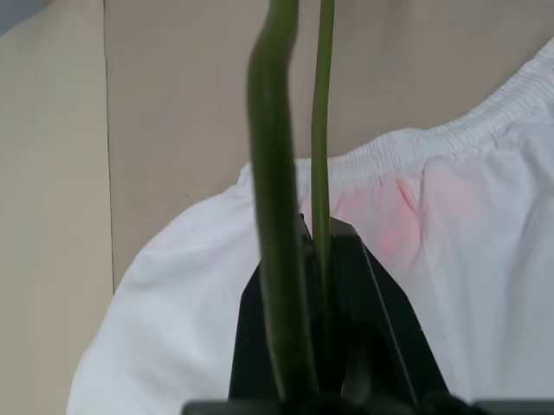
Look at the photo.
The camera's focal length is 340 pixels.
Prompt: Order the surface at [93, 166] and the surface at [247, 307] by distance to the camera: which is closest?
Response: the surface at [247, 307]

Prompt: Camera distance of the surface at [526, 306]?
Response: about 16.9cm

Prompt: Estimate depth: the surface at [202, 252].
Response: about 23.0cm

Prompt: Estimate the true distance between the surface at [93, 166] and the surface at [131, 133].
Response: about 5.2cm

Prompt: Where along the depth axis is the surface at [131, 133], counting from the camera?
Response: about 34.8cm

Prompt: What depth does the camera see the surface at [280, 281] at?
Response: about 7.0cm

Prompt: How far back from the lens is the surface at [230, 216]?
Response: about 23.4cm

